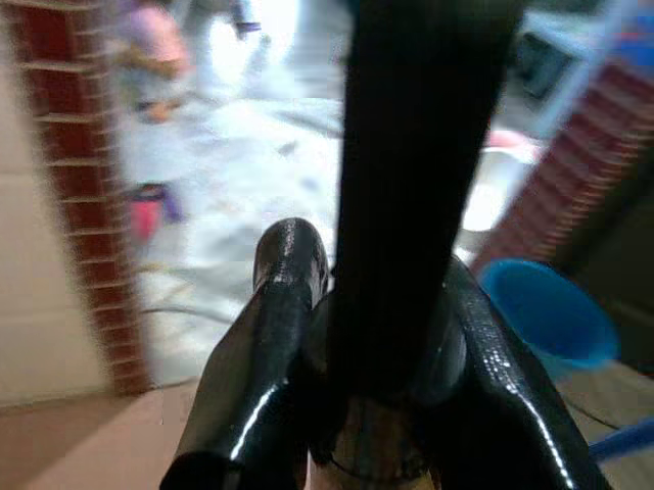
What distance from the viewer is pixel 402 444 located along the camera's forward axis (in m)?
0.062

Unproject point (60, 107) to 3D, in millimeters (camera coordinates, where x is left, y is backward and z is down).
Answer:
(249, -383, -126)

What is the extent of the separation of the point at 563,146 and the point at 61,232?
95.3 cm

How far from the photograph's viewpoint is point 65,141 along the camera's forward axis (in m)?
0.405

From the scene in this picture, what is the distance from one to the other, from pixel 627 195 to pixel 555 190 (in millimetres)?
138

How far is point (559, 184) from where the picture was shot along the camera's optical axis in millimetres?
928

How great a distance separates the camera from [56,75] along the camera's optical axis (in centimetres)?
36.3

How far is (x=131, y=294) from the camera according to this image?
0.581 m

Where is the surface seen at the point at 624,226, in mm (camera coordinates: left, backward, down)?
(-614, -870, -38)

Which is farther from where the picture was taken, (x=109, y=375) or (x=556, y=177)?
(x=556, y=177)

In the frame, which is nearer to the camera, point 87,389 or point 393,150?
point 393,150

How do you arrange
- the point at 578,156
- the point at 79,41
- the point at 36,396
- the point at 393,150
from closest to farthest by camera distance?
the point at 393,150
the point at 79,41
the point at 36,396
the point at 578,156

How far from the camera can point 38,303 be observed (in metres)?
0.562

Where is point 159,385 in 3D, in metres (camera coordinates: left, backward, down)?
(0.339, -0.826, 0.280)

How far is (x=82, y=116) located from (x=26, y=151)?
78 millimetres

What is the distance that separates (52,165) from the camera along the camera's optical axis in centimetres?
42.2

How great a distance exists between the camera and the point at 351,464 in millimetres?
65

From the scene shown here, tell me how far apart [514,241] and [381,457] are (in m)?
1.088

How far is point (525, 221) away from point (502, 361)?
3.469 feet

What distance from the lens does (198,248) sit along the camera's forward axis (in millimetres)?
1071

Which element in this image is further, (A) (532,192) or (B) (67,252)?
(A) (532,192)

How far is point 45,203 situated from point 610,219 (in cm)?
99.2

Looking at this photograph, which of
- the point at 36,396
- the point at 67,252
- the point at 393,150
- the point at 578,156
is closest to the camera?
the point at 393,150
